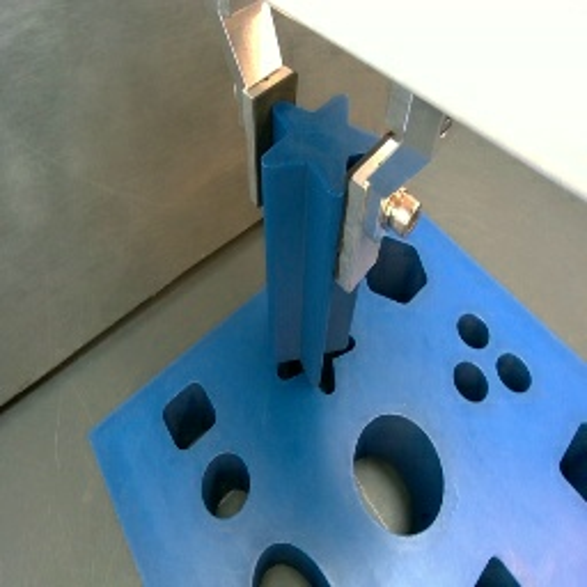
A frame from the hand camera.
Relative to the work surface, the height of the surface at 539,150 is 185 mm.
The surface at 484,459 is 50 mm above the work surface.
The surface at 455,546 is 50 mm above the work surface.
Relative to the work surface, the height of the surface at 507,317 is 51 mm.
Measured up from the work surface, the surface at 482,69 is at 190 mm.
